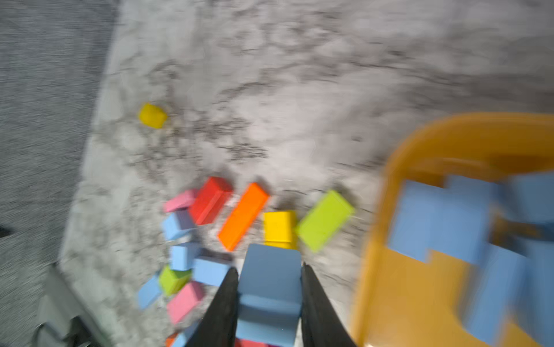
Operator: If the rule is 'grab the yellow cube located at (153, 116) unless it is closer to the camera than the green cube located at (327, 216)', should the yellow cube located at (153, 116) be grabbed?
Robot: yes
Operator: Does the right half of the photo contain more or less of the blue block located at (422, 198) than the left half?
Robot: more
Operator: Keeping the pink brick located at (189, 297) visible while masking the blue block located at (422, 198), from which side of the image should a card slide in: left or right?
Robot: right
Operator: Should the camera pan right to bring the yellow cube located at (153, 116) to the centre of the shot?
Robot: no
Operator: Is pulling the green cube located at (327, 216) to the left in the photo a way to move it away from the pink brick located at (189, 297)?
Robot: no
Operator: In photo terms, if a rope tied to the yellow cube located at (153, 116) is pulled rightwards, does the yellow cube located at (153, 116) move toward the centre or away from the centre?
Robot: toward the centre
